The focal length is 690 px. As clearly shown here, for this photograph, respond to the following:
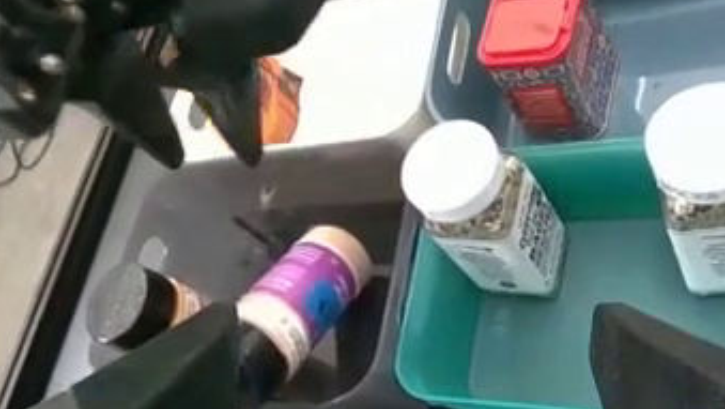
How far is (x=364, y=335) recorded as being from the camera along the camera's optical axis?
412mm

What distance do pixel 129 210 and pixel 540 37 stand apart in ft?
1.29

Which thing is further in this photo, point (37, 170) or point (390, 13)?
point (37, 170)

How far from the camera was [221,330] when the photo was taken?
9.4 centimetres

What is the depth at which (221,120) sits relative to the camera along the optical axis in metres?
0.29

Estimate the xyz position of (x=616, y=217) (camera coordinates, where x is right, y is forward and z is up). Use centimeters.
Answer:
(13.3, 36.4, -0.7)

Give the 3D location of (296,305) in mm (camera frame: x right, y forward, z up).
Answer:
(-35, 366, -53)

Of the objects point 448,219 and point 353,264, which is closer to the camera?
point 448,219

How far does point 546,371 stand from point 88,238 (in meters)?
0.41

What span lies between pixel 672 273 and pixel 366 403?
0.16 metres

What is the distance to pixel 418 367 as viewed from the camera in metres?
0.33

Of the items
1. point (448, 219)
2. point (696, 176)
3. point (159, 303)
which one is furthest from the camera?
point (159, 303)

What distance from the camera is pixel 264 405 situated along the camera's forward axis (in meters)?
0.35

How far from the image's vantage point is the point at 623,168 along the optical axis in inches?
12.84

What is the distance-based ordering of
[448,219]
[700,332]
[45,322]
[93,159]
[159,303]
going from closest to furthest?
1. [448,219]
2. [700,332]
3. [159,303]
4. [45,322]
5. [93,159]

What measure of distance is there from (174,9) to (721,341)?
0.904 ft

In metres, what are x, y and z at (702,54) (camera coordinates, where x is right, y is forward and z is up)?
(0.190, 0.388, 0.084)

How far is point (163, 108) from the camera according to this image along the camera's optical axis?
1.097ft

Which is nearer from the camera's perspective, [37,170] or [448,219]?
[448,219]

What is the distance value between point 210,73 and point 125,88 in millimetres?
76

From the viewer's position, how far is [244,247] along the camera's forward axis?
49.2 cm

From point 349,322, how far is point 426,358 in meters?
0.10

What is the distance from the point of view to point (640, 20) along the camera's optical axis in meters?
0.42
